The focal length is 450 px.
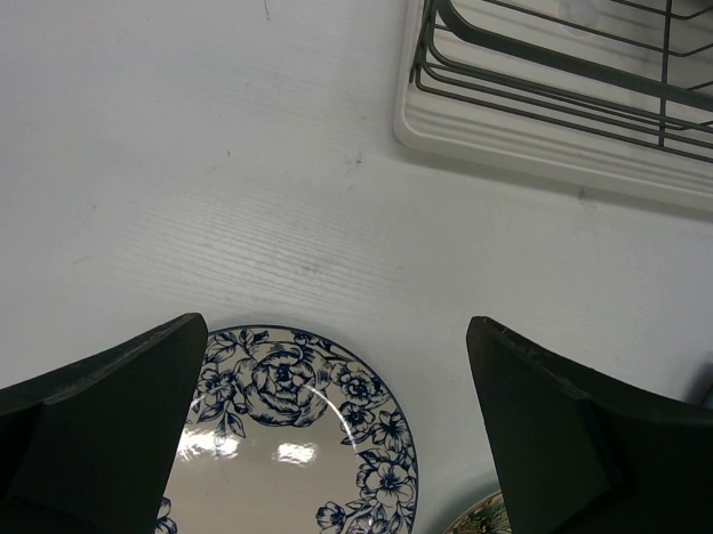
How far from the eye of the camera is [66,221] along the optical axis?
0.973 feet

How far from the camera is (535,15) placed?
349mm

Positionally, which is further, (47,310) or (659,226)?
(659,226)

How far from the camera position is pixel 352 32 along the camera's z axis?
34.3cm

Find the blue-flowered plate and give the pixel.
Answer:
(302, 438)

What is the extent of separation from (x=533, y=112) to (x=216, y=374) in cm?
29.7

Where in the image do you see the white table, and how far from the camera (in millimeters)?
(165, 163), 311 millimeters

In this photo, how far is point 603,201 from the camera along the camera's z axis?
37.1 cm

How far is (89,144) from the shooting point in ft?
0.997

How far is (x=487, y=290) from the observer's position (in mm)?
345

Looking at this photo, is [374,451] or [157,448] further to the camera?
[374,451]

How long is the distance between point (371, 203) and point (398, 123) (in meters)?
0.060

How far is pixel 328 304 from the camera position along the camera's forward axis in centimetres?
32.2

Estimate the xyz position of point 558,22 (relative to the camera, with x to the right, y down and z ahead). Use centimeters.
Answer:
(15.9, -19.3, 35.2)

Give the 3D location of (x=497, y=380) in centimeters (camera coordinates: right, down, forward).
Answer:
(3.9, 3.2, 12.4)

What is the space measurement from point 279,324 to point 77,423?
240 millimetres

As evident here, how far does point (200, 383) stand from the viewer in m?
0.295

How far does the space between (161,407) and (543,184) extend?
1.105 ft

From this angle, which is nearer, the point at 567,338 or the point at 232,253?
the point at 232,253
